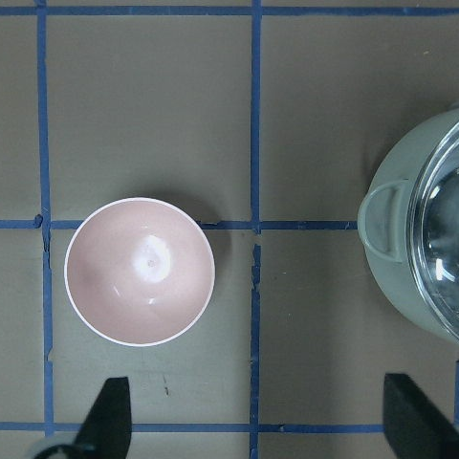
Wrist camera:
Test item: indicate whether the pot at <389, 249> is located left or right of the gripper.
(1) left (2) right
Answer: (2)
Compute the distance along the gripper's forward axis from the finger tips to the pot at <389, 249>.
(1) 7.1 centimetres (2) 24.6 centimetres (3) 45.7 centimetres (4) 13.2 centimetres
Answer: (2)
